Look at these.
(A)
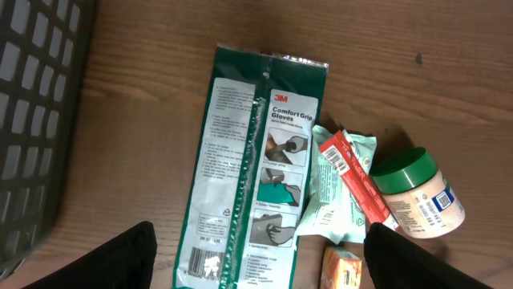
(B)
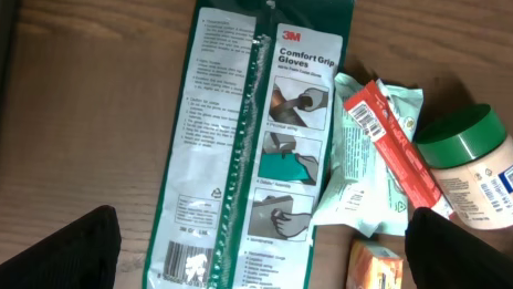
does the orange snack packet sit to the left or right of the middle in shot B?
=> right
